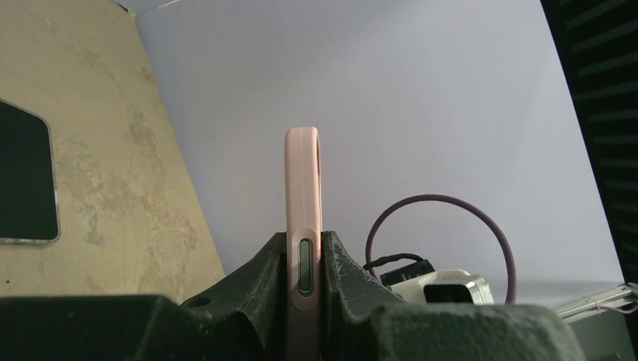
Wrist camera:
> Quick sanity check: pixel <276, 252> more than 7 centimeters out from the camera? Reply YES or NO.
YES
